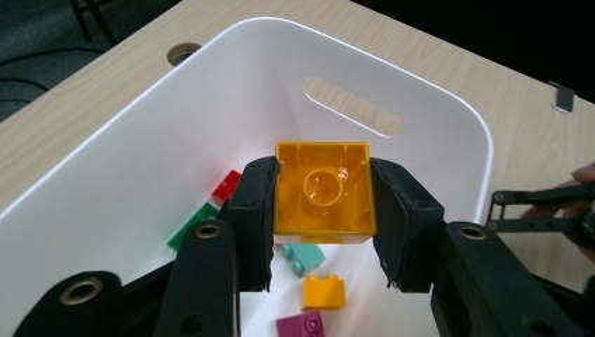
(1) Ranking the spot at pixel x=243, y=320 and the spot at pixel x=111, y=124 by distance from the camera, which comes out farther?
Solution: spot at pixel x=243, y=320
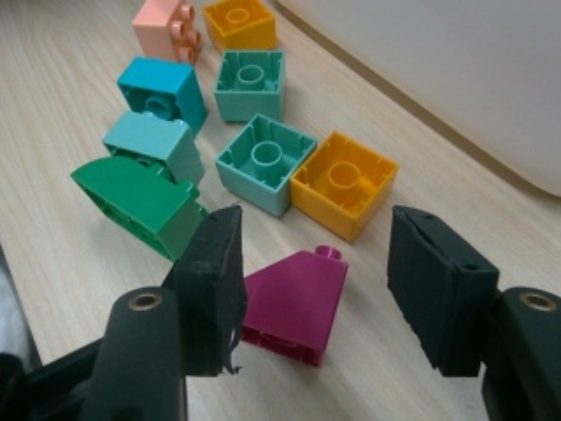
(2) Ranking the spot at pixel x=349, y=57 and the spot at pixel x=493, y=81 by distance from the camera, which comes out farther?
Solution: spot at pixel x=349, y=57
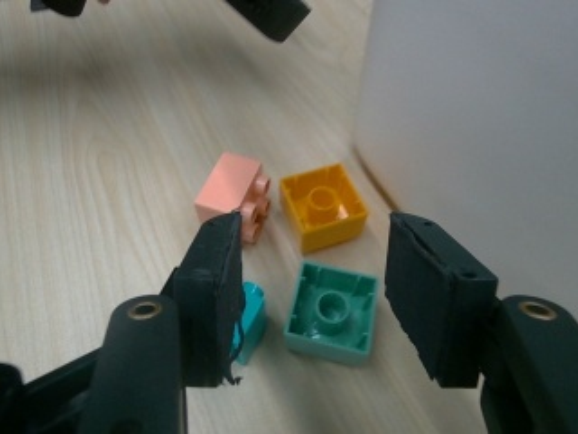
(3) Ranking the spot at pixel x=331, y=310 and the spot at pixel x=214, y=114 by distance from the camera, which comes out farther?
Solution: spot at pixel x=214, y=114
